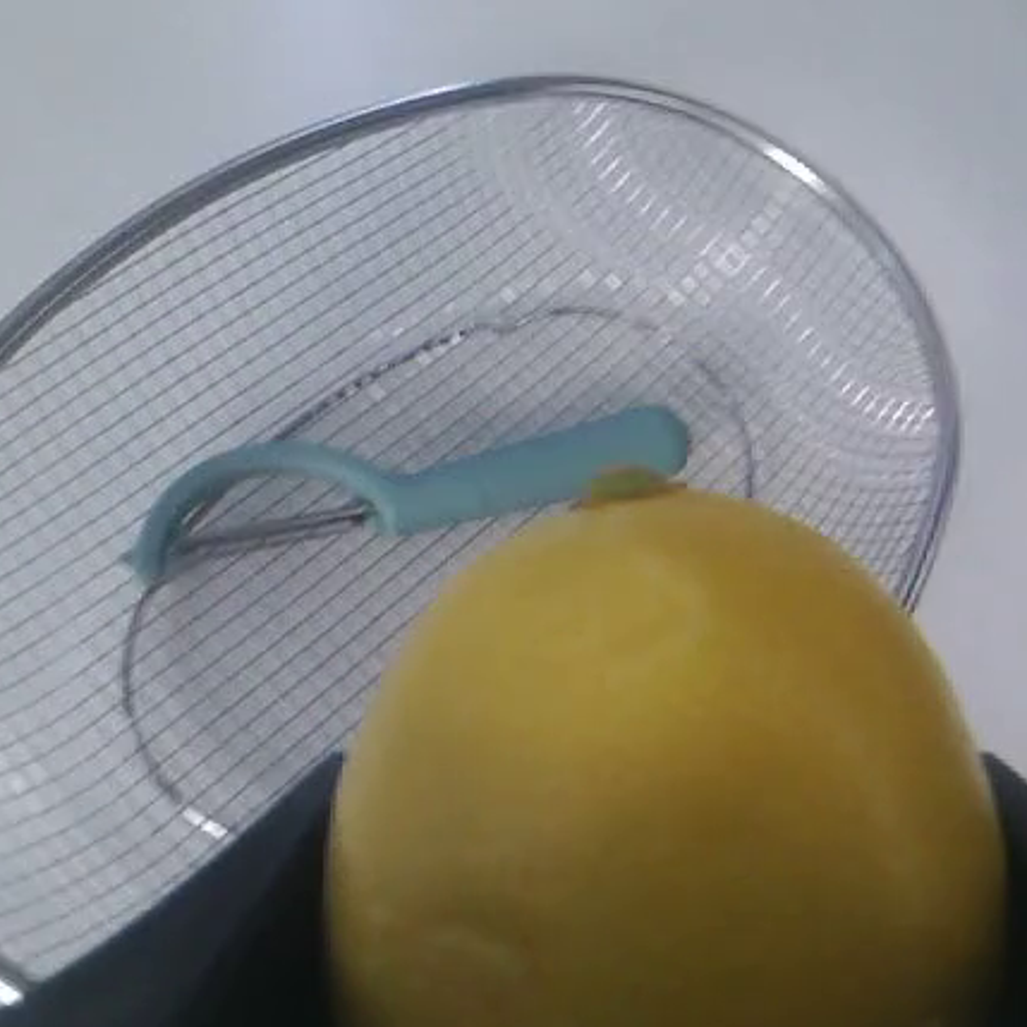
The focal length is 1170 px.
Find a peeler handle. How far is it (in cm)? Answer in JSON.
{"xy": [549, 468], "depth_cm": 34.3}
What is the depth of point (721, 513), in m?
0.101
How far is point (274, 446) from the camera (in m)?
0.329
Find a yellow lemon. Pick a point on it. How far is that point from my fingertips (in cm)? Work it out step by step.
Where the fingertips would meet: at (661, 835), depth ≈ 12.0 cm
Yellow lemon: at (666, 863), depth ≈ 8.0 cm
Ahead = object depth − fingertip depth = 8.0 − 12.0 = -4.0 cm
Right of the fingertips ≈ 0.0 cm
Down from the fingertips ≈ -0.9 cm
Distance = √(ahead² + right² + down²) = √((-4.0)² + 0.0² + (-0.9)²) = 4.1 cm
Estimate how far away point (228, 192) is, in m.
0.310
